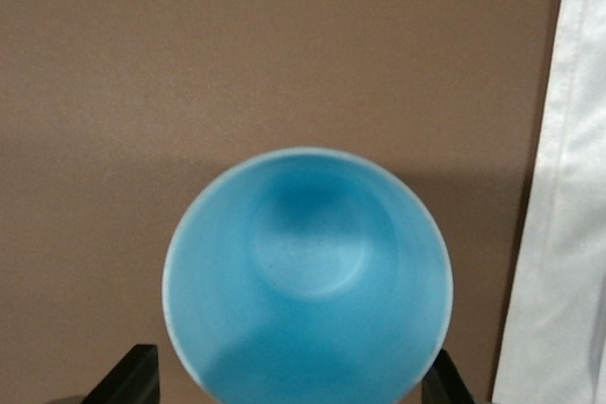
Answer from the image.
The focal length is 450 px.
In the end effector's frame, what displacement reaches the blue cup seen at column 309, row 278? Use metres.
right 0.006 meters, up 0.024 meters, forward 0.038 meters
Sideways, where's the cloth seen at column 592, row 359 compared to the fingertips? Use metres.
right 0.134 meters
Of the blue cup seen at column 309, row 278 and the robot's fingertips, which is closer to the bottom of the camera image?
the robot's fingertips
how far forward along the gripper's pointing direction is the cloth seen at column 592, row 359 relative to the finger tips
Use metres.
0.038 meters
